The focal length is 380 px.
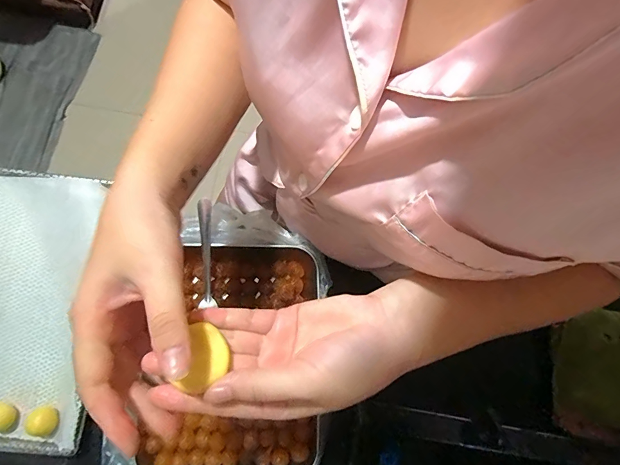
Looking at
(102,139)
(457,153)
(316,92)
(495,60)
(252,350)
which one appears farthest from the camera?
(102,139)

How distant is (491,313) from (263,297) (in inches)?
10.93

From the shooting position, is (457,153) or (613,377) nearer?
(457,153)

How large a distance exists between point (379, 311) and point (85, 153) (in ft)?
5.024

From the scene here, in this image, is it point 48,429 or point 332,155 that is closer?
point 332,155

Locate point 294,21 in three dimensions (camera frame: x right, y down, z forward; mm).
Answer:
(-8, -108, 195)

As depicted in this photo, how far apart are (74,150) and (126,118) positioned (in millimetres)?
245

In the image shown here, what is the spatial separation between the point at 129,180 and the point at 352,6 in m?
0.163

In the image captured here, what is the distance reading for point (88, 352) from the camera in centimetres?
20.7

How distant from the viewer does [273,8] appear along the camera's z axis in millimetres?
195

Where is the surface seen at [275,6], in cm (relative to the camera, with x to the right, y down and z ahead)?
(-1.8, -11.6, 19.4)

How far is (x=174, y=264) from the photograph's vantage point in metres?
0.215

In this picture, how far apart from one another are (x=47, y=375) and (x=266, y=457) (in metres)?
0.269

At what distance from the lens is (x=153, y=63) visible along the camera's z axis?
65.05 inches

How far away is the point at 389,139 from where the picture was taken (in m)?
0.199

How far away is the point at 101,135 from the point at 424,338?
5.176ft

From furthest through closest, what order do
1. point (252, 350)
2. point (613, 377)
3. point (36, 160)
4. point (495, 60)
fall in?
point (36, 160) > point (613, 377) > point (252, 350) > point (495, 60)

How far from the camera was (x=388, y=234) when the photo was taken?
23.8 cm

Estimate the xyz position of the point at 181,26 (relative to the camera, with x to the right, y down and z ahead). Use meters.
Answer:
(-0.105, -0.169, 0.311)

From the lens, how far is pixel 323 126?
22.2cm

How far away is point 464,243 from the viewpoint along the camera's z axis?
0.201 meters

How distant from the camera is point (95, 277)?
0.708ft

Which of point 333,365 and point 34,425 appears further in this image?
point 34,425
